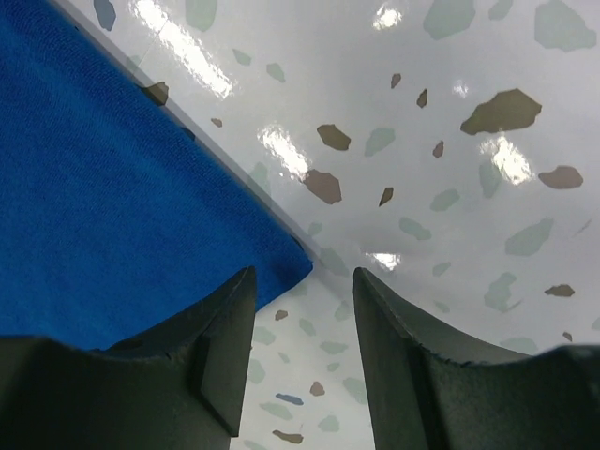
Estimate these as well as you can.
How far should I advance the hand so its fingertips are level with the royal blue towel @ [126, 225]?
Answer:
3.6cm.
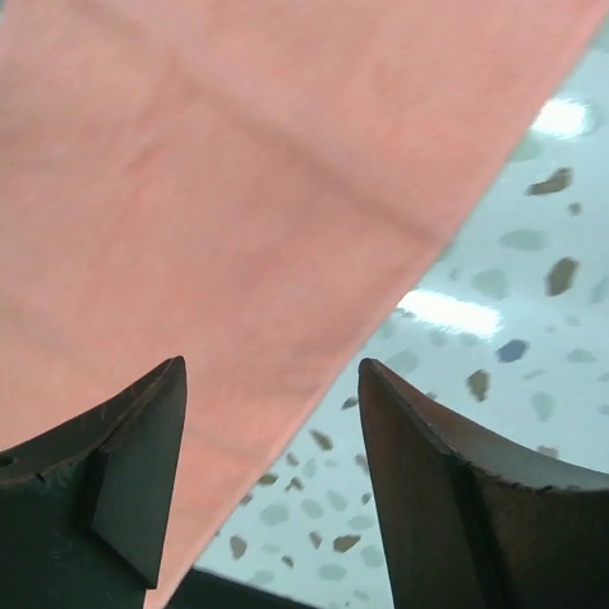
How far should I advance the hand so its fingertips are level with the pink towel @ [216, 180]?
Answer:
13.9cm.
